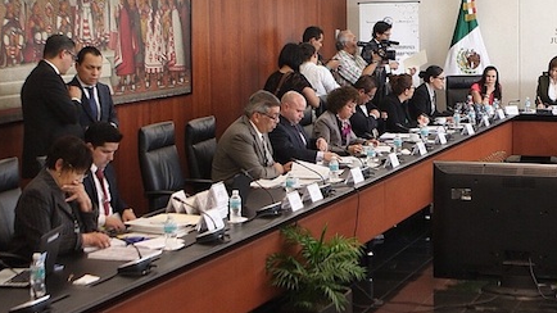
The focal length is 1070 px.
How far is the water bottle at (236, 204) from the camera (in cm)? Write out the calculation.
Opposite edges: (233, 189), (236, 223)
Actual span ≈ 16.9 cm
Span in pixels = √((236 − 233)² + (223 − 189)²) = 34 px
Depth = focal length × actual span ÷ span in pixels = 1070 × 16.9 ÷ 34 = 531.9 cm
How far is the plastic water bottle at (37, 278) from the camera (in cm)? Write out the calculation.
Opposite edges: (36, 252), (37, 299)
Actual span ≈ 16.6 cm
Span in pixels = √((37 − 36)² + (299 − 252)²) = 47 px
Depth = focal length × actual span ÷ span in pixels = 1070 × 16.6 ÷ 47 = 377.9 cm
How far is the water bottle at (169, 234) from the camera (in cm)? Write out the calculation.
Opposite edges: (169, 214), (171, 250)
Actual span ≈ 16.6 cm
Span in pixels = √((171 − 169)² + (250 − 214)²) = 36 px
Depth = focal length × actual span ÷ span in pixels = 1070 × 16.6 ÷ 36 = 493.4 cm
